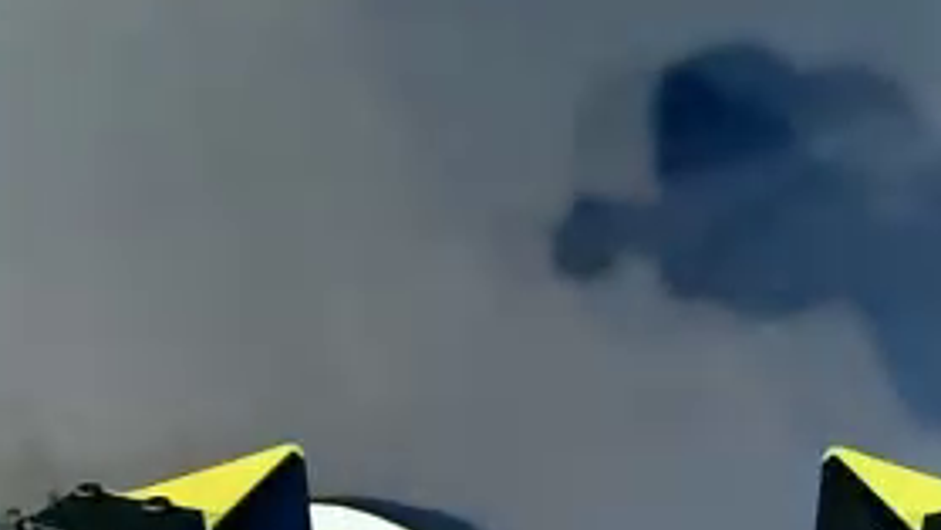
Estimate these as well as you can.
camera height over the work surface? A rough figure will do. 32 centimetres
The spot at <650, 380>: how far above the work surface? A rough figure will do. 0 centimetres
